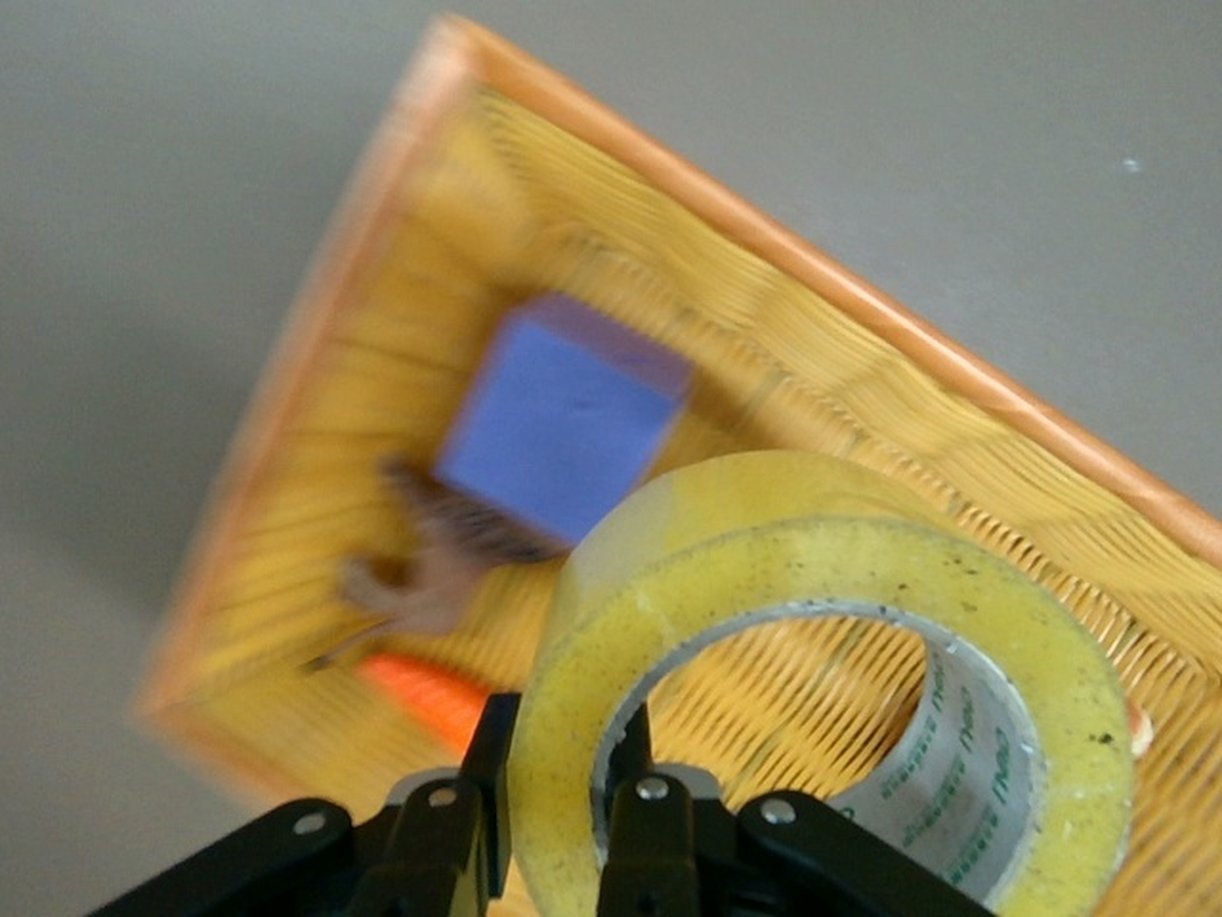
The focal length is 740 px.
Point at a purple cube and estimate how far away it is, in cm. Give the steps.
Position in the image: (575, 400)
Endpoints: (478, 374), (649, 464)
Size in the image = sqrt((649 - 478)**2 + (464 - 374)**2) = 193 px
Physical size ~ 6.3 cm
Depth = focal length * physical size / size in the image = 740 * 6.3 / 193 = 24.2 cm
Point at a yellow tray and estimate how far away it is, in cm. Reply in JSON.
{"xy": [503, 190], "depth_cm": 25.9}
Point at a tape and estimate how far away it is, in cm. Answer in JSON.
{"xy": [1003, 791], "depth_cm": 13.3}
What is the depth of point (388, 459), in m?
0.298
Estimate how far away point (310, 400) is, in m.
0.251
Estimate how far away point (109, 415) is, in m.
0.330
